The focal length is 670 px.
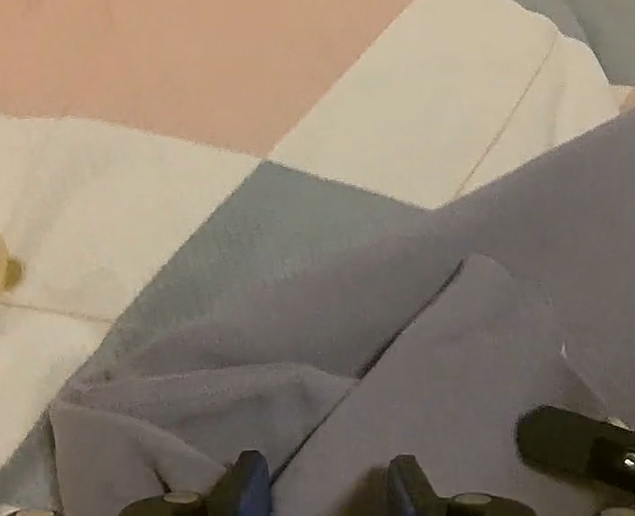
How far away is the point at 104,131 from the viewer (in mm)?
197

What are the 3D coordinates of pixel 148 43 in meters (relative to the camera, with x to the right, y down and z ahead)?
(-0.056, -0.071, 0.213)

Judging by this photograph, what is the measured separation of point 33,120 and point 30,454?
0.097m

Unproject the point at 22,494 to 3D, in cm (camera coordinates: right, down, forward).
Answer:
(-7.7, 5.9, 15.6)

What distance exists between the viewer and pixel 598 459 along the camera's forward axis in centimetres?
18.1

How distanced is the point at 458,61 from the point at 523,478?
16.2cm

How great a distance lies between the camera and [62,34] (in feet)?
0.669

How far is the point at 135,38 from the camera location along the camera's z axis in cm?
21.3

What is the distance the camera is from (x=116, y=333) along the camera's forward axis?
0.179 m

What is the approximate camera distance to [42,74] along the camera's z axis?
197 mm

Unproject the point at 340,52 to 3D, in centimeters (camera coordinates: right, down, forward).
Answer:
(0.8, -7.5, 24.1)

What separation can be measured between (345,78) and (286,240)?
6.8cm

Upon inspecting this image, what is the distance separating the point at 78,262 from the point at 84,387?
1.40 inches

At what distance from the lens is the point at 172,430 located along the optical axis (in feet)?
0.526

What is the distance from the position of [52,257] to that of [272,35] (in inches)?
4.32

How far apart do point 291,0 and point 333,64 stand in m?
0.031

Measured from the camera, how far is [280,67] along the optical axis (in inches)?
8.99

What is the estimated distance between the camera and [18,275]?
0.174 m
